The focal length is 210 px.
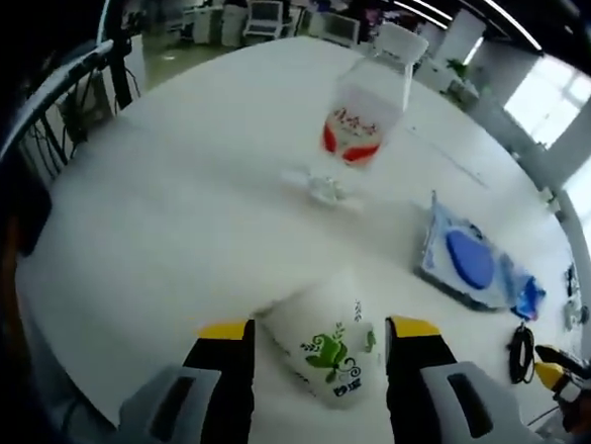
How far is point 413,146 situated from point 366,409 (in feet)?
1.285

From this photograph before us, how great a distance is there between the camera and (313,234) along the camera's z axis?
0.199 metres

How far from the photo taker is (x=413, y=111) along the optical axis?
1.392 ft

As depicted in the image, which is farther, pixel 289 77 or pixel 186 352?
pixel 289 77

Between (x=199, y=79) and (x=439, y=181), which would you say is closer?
(x=439, y=181)

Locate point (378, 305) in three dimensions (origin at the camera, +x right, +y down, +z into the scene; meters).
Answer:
(0.074, 0.075, 0.173)

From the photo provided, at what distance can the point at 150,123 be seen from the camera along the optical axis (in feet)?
0.803

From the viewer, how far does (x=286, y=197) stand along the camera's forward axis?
21.5cm

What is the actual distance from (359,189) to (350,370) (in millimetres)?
193

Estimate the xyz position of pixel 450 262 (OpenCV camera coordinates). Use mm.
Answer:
(183, 47, 205)

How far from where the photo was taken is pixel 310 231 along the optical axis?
201mm

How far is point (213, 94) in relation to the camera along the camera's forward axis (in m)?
0.301

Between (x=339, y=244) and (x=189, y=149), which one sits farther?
(x=189, y=149)

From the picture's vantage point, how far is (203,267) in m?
0.165

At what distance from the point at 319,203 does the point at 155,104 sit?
1.097 feet

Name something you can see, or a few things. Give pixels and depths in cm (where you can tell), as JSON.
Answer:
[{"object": "paper cup", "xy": [325, 351]}, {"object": "worktop", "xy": [172, 212], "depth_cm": 18.4}]

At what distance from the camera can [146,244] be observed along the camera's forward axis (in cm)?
16.4

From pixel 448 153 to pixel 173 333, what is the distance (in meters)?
0.531
